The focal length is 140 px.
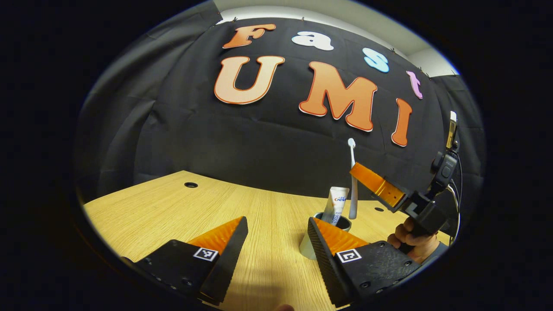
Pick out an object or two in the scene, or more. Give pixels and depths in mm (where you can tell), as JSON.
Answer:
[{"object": "toothpaste", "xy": [337, 205], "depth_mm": 229}, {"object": "toothbrush", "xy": [353, 181]}, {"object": "wooden desktop", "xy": [151, 211]}, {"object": "cup", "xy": [306, 246], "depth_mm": 235}]

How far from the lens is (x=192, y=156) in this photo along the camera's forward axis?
621mm

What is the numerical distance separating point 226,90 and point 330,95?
501mm

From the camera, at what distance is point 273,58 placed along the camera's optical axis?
51.6cm

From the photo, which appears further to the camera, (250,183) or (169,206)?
(250,183)

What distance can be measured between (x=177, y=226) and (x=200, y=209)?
4.27 inches

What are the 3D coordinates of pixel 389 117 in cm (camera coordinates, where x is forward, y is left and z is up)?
(54.7, -63.2, 27.1)

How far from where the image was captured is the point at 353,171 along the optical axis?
0.228 meters

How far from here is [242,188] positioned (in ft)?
1.959

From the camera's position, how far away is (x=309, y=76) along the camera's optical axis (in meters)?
0.538

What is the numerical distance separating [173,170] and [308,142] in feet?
2.449

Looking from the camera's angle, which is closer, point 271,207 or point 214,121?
point 271,207

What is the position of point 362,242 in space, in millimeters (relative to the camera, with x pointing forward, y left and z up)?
(78, -71, -78)

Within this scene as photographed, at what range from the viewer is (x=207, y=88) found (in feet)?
1.804

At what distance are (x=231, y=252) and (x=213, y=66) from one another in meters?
0.848

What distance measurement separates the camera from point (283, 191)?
25.81 inches

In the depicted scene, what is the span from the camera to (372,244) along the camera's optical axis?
6.4cm
